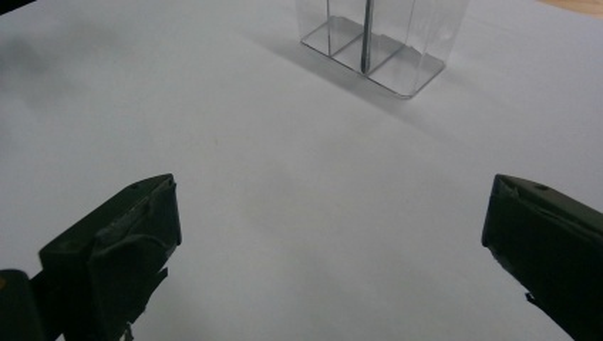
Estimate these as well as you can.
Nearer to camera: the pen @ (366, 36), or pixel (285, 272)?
pixel (285, 272)
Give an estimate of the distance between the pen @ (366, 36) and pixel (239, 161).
13.3cm
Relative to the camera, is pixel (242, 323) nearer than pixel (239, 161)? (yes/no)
yes
